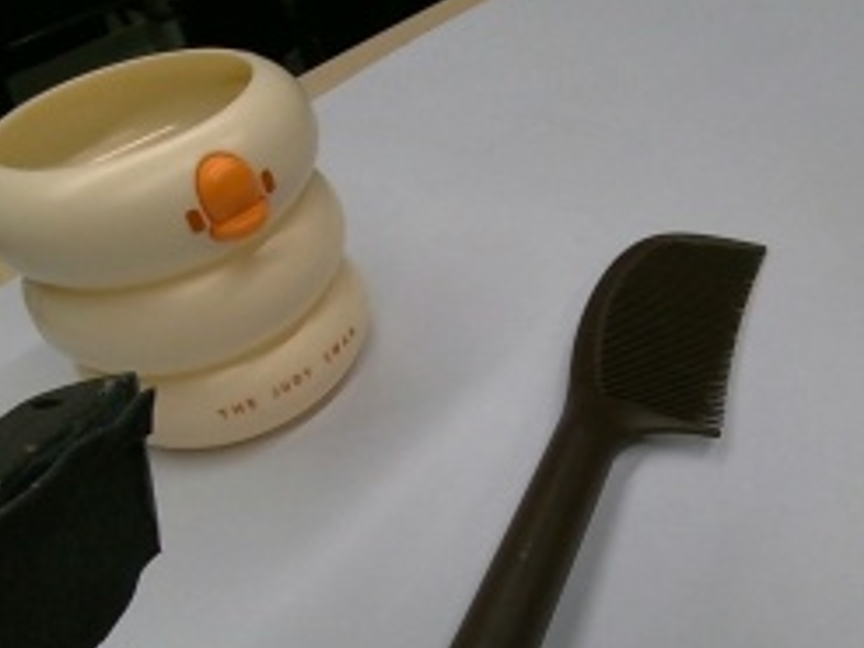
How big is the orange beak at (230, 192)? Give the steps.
Actual span ≈ 2.2 cm
Endpoints: (222, 150), (240, 236)
Span in pixels = √((240 − 222)² + (236 − 150)²) = 88 px
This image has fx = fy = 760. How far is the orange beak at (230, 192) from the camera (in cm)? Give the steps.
Depth = focal length × actual span ÷ span in pixels = 760 × 2.2 ÷ 88 = 19.0 cm
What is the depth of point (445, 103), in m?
0.42
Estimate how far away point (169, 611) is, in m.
0.20
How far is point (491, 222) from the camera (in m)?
0.33
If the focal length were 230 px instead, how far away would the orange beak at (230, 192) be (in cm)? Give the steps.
Depth = focal length × actual span ÷ span in pixels = 230 × 2.2 ÷ 88 = 5.8 cm
